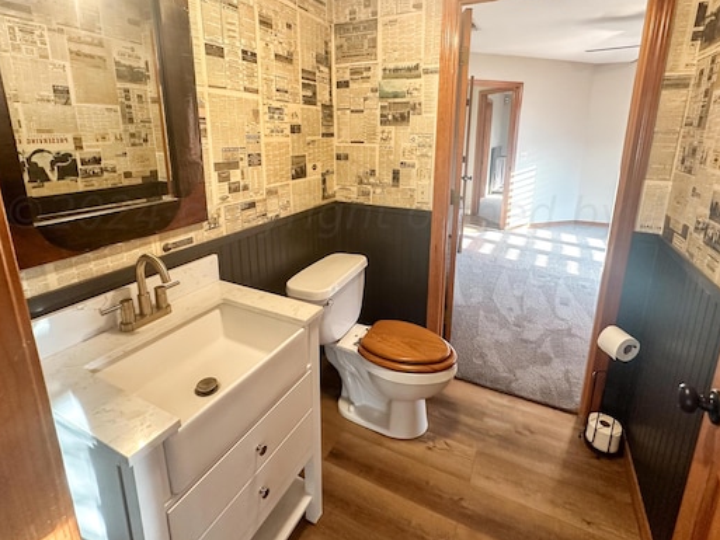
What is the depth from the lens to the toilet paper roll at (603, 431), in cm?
159.5
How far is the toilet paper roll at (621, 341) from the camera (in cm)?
145.8
